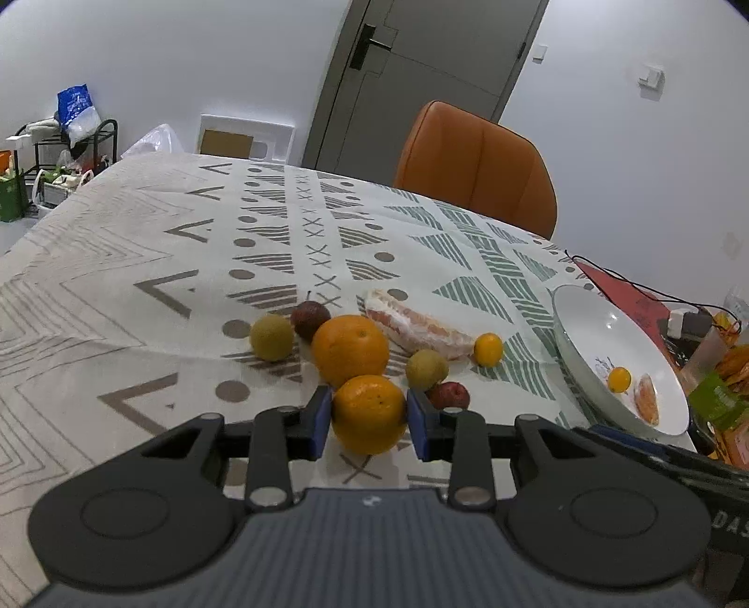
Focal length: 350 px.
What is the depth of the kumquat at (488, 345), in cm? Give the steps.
Real span ~ 2.5 cm
Endpoints: (488, 332), (488, 368)
Span in pixels = 368 - 332 = 36 px
Depth = focal length * real span / span in pixels = 350 * 2.5 / 36 = 24.3 cm
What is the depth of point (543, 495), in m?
0.055
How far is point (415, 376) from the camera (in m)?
0.197
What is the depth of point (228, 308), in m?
0.201
